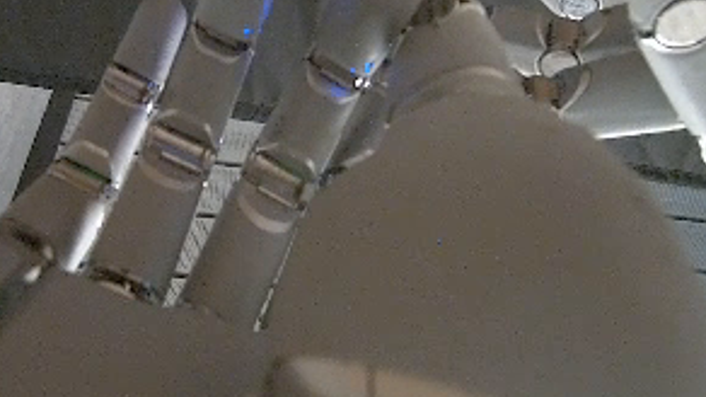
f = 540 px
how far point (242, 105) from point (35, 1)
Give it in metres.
0.344 metres

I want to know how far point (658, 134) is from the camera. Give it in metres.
0.923 metres

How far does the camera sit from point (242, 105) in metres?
0.866 metres

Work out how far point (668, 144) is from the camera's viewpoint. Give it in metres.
0.939 metres

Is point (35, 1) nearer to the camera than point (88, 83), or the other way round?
point (35, 1)

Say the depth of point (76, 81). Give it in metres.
0.809 metres

